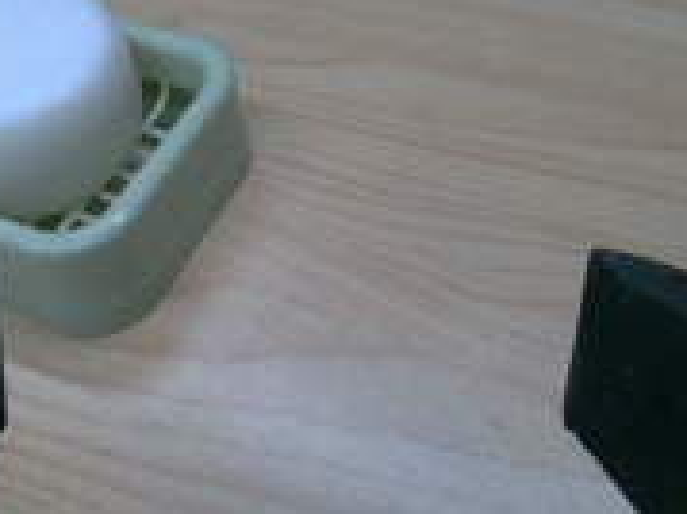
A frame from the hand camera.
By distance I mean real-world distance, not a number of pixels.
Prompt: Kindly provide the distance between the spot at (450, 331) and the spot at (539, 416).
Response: about 0.029 meters

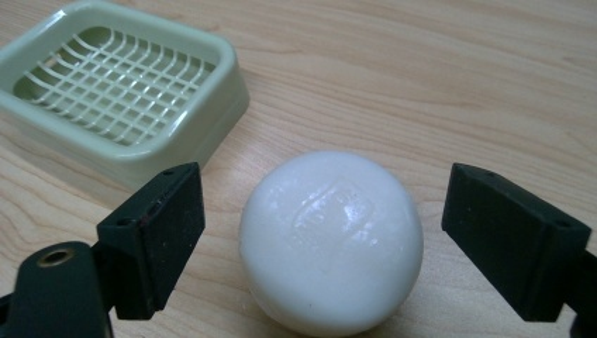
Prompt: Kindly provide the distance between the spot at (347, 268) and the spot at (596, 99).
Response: about 0.187 meters

